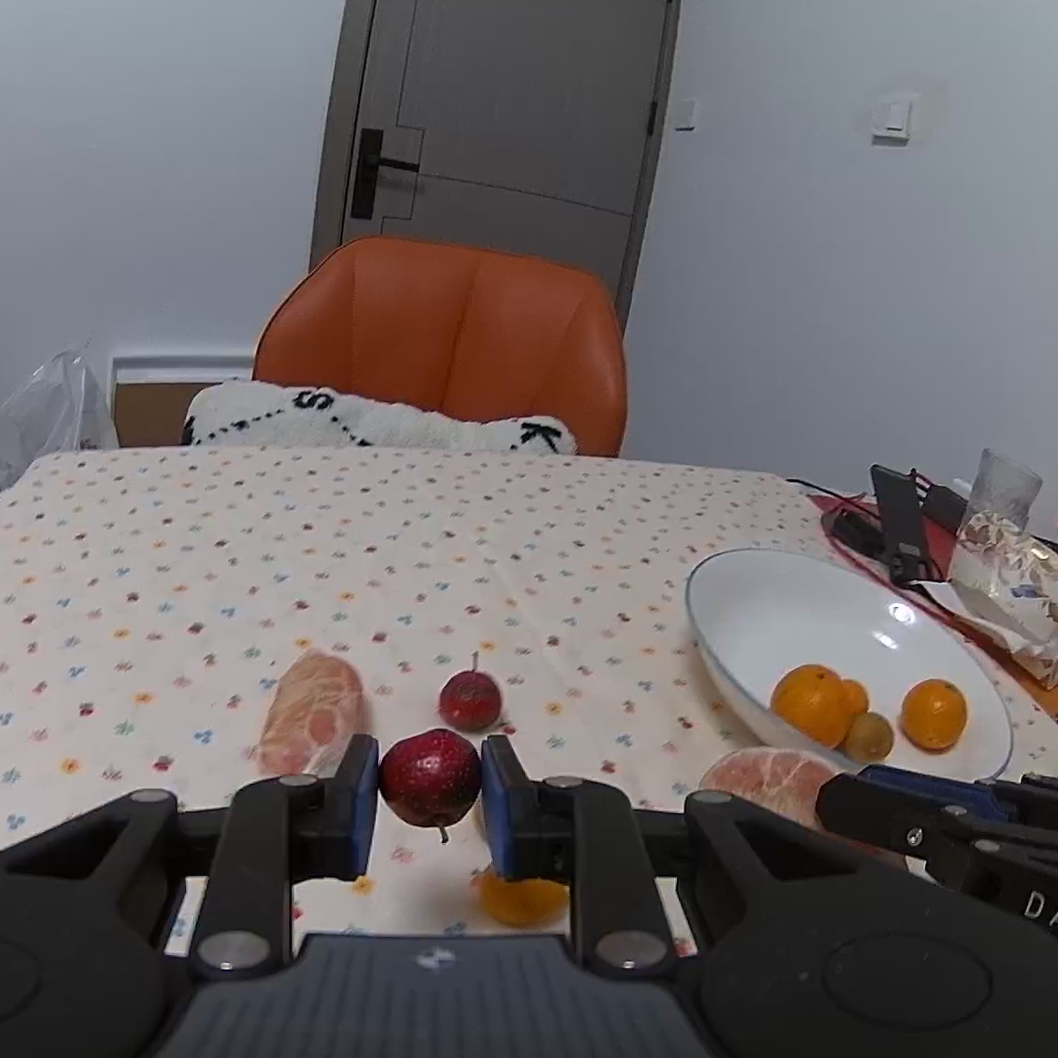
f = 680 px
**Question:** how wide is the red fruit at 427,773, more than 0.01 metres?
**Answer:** Yes

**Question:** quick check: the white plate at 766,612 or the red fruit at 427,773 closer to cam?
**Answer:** The red fruit

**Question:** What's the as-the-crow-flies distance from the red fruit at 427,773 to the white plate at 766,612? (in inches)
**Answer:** Approximately 12.1 inches

